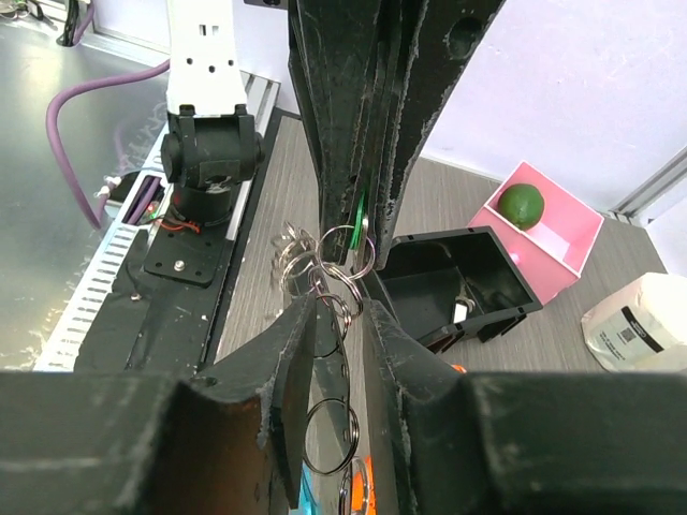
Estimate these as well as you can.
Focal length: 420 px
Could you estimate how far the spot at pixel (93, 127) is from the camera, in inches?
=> about 20.3 in
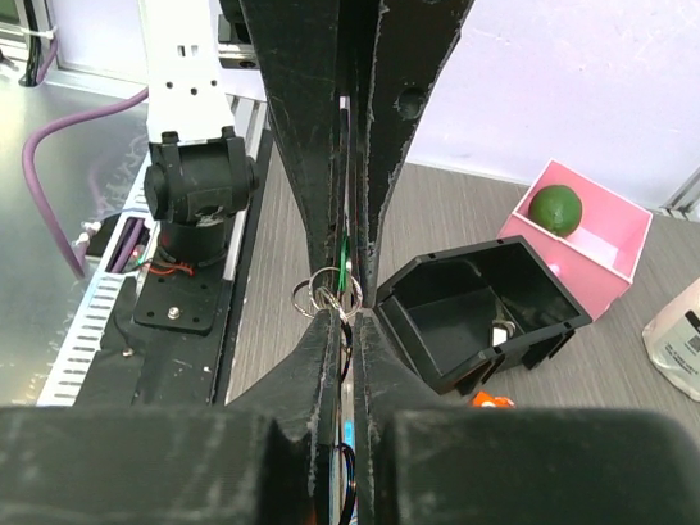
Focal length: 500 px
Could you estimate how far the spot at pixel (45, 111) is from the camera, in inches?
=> about 24.2 in
